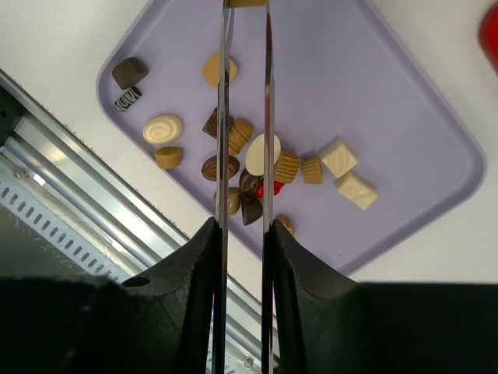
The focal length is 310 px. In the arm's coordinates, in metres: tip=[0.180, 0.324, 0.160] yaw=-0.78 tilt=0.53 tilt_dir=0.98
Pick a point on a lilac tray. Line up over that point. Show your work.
Lilac tray: pixel (348, 82)
Spot straight below the gripper: (263, 157)
Offset right in the picture ≈ 0.069 m
Offset up in the picture ≈ 0.063 m
Picture right, in the arm's axes = (cos(yaw), sin(yaw)) = (cos(-0.78), sin(-0.78)) = (0.711, -0.703)
Picture up, in the arm's axes = (-sin(yaw), cos(yaw)) = (0.703, 0.711)
Move = offset right * picture right + offset up * picture up = 0.069 * (0.711, -0.703) + 0.063 * (0.703, 0.711) = (0.093, -0.004) m
New position = tip + move = (0.180, 0.324) + (0.093, -0.004) = (0.273, 0.320) m
Distance to move = sqrt(0.093^2 + (-0.004)^2) = 0.093 m
Lined up before the move (within 0.02 m)? 0.093 >= 0.02, so no
